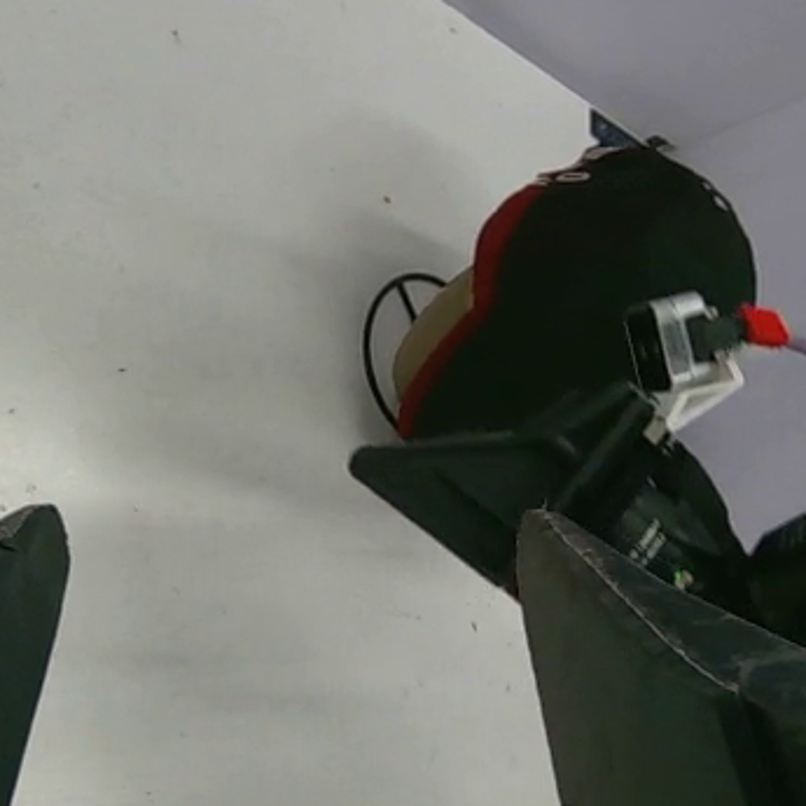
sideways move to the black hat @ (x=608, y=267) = 171 mm right
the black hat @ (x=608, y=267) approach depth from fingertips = 332 mm
